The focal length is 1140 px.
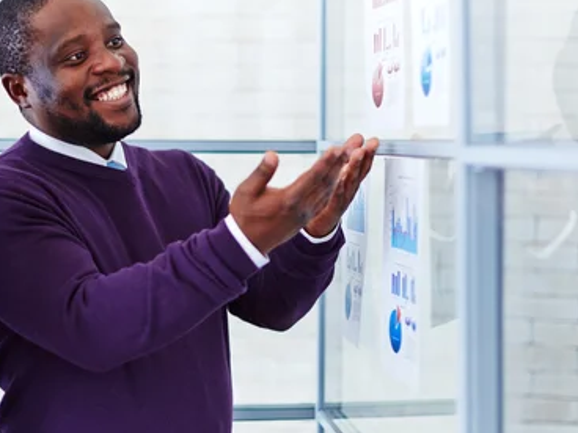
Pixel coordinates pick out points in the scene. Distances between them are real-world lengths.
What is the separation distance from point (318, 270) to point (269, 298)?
0.11 m

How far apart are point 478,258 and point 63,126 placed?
26.5 inches

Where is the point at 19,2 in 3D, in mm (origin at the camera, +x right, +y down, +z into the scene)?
(-421, -335, 1783)

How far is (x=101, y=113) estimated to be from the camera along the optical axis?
1720mm

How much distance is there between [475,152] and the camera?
4.67 ft

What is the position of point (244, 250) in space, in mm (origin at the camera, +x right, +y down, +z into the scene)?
(-56, 43, 1437)

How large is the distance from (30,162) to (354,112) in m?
0.72

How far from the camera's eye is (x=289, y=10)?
2.59m

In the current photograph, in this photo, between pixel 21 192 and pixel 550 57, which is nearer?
pixel 550 57

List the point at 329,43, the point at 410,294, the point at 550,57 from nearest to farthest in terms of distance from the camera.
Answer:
the point at 550,57, the point at 410,294, the point at 329,43

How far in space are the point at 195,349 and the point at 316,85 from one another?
1.02m

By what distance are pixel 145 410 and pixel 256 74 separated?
114 cm

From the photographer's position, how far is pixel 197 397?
5.59ft

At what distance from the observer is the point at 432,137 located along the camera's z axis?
1.64 metres

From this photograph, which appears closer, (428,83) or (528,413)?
(528,413)

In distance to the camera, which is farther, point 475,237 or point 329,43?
point 329,43

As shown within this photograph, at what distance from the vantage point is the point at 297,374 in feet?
8.70

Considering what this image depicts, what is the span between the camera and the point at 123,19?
2601 millimetres

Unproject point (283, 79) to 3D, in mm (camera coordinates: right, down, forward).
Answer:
(-13, -314, 2603)

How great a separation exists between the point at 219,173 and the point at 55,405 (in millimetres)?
1038

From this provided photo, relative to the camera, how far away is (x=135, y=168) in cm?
183

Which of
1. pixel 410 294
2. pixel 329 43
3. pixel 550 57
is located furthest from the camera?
pixel 329 43

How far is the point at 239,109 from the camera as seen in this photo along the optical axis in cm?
260
